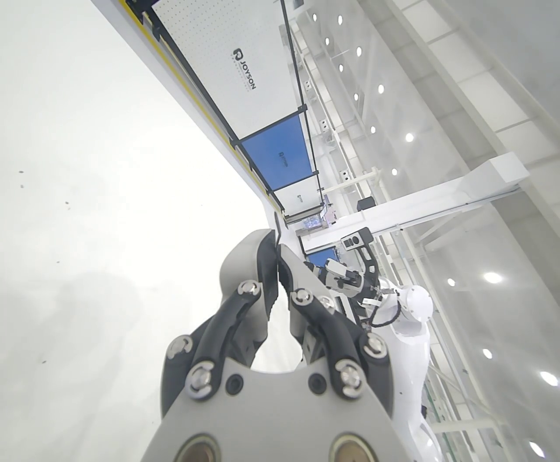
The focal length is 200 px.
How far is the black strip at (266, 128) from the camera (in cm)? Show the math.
Physical size ≈ 79.0 cm
Endpoints: (241, 142), (306, 106)
Apparent size = sqrt((306 - 241)^2 + (142 - 106)^2) = 74 px
Distance = focal length * physical size / apparent size = 200 * 79.0 / 74 = 213.5 cm
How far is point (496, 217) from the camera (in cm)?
269.8
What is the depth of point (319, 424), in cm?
5.5
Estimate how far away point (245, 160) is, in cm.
264.9
